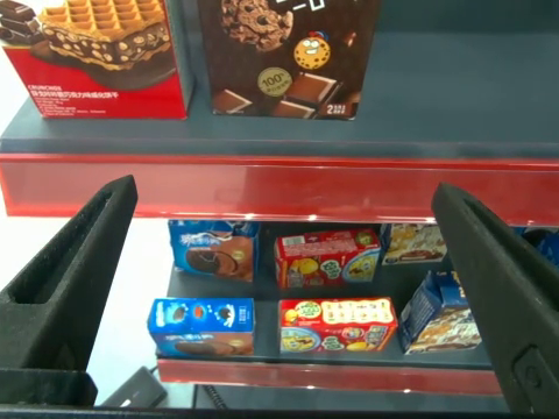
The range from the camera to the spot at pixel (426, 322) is 18.1 inches.
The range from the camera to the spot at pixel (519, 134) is 9.2 inches.
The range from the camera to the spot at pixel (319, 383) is 21.0 inches.
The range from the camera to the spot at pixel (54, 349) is 2.9 inches.
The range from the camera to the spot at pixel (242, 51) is 8.0 inches.
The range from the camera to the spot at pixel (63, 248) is 3.5 inches.
